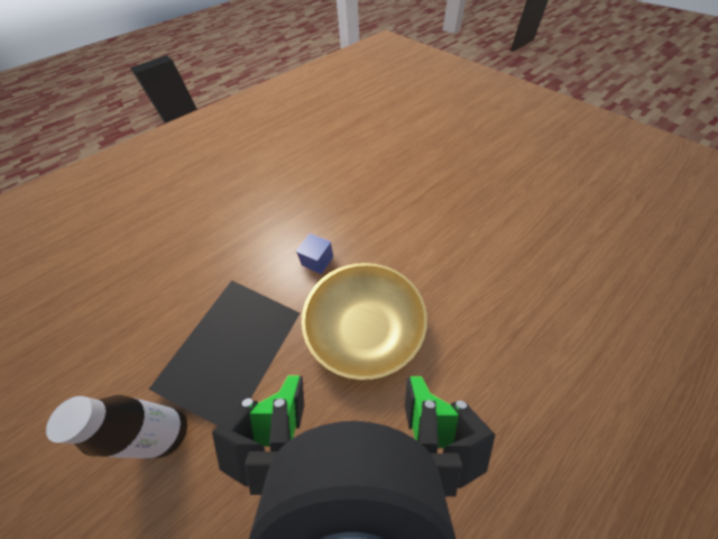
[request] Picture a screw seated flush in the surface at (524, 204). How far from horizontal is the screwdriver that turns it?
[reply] about 90 degrees
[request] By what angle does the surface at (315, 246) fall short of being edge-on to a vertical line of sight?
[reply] about 90 degrees
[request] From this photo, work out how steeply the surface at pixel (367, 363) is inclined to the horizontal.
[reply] about 33 degrees
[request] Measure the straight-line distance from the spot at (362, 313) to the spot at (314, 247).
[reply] about 10.8 centimetres
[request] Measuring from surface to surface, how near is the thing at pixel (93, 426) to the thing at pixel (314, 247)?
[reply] about 21.8 centimetres
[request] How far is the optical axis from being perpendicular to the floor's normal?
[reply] about 57 degrees
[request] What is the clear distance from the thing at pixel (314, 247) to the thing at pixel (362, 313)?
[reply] about 2.8 centimetres
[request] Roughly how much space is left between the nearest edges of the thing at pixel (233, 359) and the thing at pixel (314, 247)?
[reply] about 6.2 centimetres
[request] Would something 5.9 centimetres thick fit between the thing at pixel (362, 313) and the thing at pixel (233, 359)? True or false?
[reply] false
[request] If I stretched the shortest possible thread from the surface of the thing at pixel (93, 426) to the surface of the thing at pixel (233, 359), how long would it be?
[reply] about 0.5 centimetres
